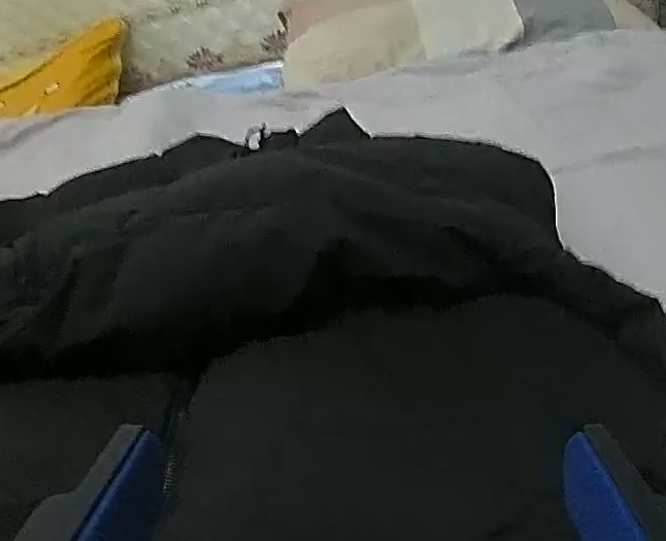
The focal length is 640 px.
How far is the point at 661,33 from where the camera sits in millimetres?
849

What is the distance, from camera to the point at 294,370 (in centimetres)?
33.8

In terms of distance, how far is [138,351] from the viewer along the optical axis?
0.362 meters

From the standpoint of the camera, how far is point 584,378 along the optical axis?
0.303m

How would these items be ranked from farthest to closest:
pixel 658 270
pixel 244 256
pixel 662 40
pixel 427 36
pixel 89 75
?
pixel 89 75, pixel 427 36, pixel 662 40, pixel 658 270, pixel 244 256

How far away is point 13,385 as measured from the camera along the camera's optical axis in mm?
380

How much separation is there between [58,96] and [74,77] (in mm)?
54

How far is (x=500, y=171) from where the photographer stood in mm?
418

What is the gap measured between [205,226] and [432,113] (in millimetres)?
462

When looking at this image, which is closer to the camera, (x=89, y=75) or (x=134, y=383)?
(x=134, y=383)

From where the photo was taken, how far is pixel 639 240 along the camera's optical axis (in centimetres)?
45.5

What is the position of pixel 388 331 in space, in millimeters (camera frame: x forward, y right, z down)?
(353, 31, 34)

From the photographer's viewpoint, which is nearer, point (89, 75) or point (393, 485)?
point (393, 485)

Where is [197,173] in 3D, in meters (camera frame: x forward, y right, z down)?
(0.421, -0.092, -0.066)

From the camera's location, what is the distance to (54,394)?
0.364 metres

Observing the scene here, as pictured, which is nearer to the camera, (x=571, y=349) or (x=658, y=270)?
(x=571, y=349)

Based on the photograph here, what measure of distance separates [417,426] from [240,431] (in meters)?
0.087

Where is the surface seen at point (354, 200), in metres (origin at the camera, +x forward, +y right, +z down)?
(0.364, 0.012, -0.040)

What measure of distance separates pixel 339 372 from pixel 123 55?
1163 mm

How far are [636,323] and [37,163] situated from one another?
86.3 centimetres

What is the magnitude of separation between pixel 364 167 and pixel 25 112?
3.009 ft

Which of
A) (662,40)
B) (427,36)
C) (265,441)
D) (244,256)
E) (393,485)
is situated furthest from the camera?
(427,36)

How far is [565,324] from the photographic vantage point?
33.9cm
